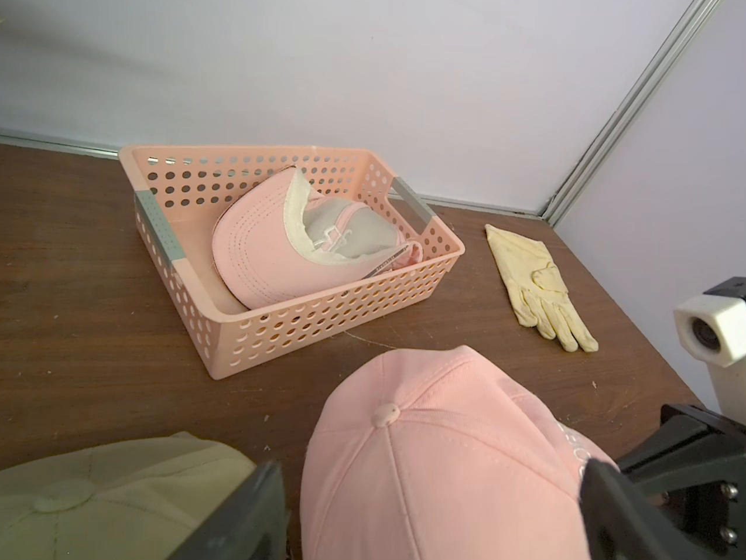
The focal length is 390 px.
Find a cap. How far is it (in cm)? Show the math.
Pixel: (298, 242)
Edges: (213, 256), (371, 210)
Span in pixels = √((371 − 213)² + (256 − 210)²) = 165 px
Actual span ≈ 17.6 cm
Depth = focal length × actual span / span in pixels = 390 × 17.6 / 165 = 41.6 cm
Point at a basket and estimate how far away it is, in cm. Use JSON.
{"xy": [189, 181], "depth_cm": 40.8}
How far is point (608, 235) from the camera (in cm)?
80.8
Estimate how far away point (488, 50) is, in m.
0.588
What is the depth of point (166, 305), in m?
0.347
